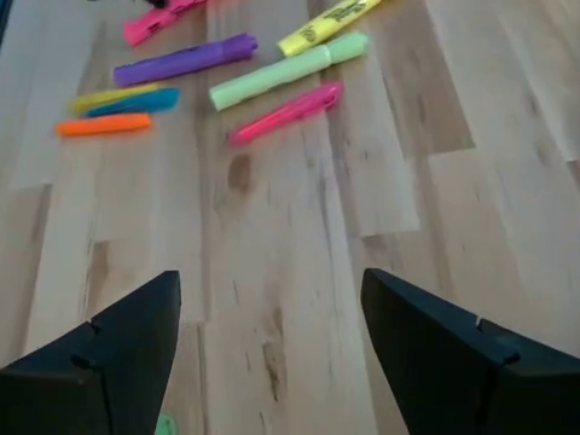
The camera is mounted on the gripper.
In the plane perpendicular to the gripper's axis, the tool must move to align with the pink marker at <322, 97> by 1.9 in to the right and 1.5 in up.
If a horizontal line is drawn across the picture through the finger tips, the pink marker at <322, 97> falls above it.
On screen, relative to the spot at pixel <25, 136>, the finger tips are lower.
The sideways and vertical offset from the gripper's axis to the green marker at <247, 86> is 0.2 in to the left and 1.8 in up.
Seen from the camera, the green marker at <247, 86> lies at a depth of 11.4 in.
